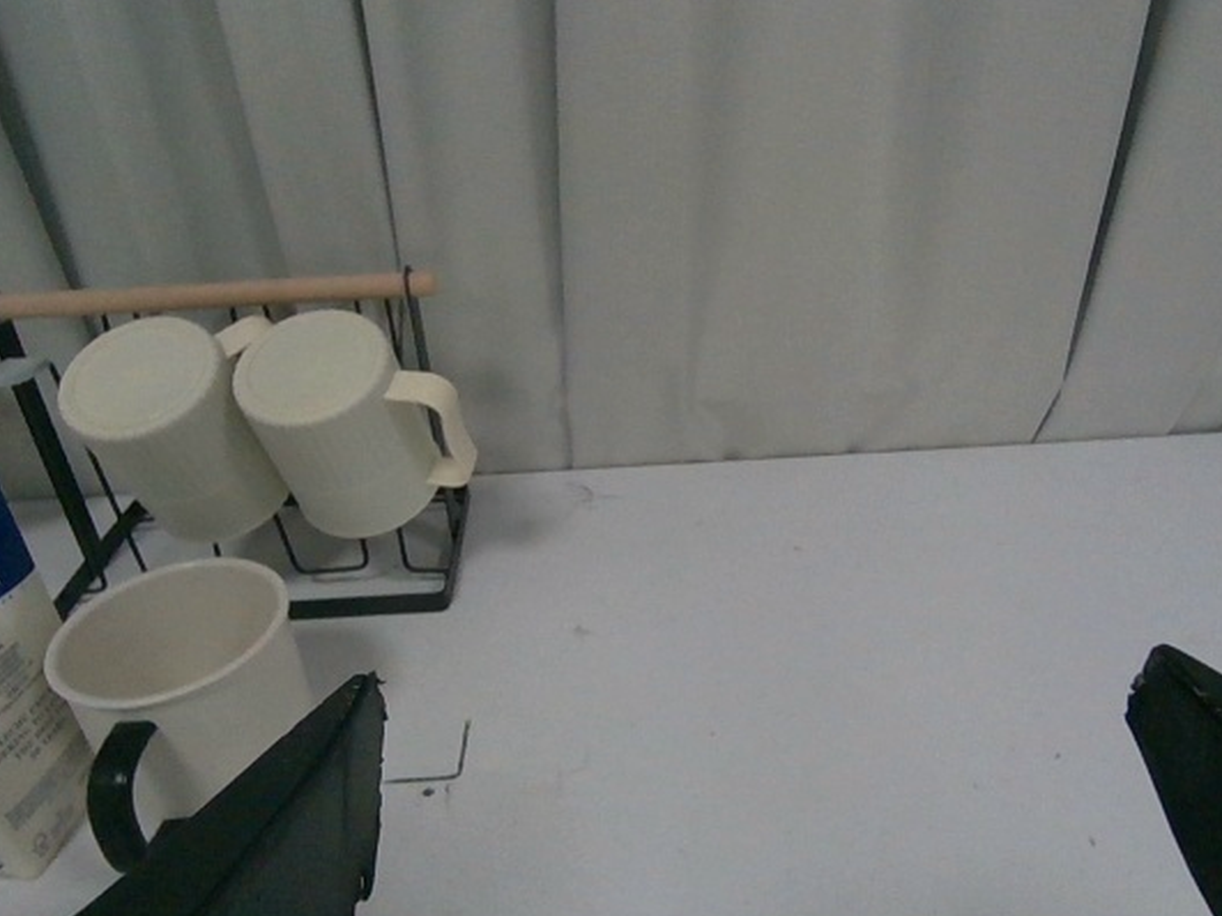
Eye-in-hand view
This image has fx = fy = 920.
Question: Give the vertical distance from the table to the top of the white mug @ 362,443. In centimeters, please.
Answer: 16.8

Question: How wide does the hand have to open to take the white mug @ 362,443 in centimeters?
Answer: 8.4

